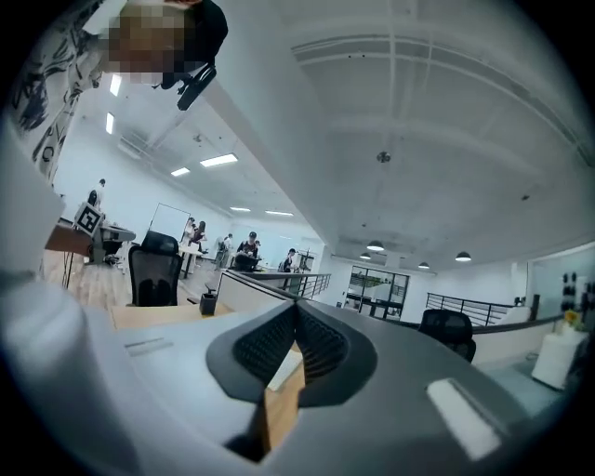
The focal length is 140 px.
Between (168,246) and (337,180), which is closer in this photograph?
(168,246)

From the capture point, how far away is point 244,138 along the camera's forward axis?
1.073 meters

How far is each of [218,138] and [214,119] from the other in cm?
62.8

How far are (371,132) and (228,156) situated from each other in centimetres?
268.9

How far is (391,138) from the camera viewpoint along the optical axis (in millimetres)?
1914

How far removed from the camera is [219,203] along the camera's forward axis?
6.294 meters

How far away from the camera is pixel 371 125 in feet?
5.974

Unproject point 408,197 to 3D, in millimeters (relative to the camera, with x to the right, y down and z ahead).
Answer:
(3066, -969, 3232)

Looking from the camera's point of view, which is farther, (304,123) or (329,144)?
(329,144)

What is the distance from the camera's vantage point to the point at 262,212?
20.799 feet

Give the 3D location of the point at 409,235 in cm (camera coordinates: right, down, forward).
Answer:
(483.0, 13.0, 512.7)

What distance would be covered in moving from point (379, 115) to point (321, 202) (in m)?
1.943

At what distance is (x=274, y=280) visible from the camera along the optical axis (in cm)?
195.2

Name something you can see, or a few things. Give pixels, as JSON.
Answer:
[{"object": "shirt", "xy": [286, 366]}]

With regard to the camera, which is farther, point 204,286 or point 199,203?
point 199,203

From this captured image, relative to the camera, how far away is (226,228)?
6.672m

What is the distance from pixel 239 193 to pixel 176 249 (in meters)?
5.675

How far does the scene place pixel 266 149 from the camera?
1173 millimetres
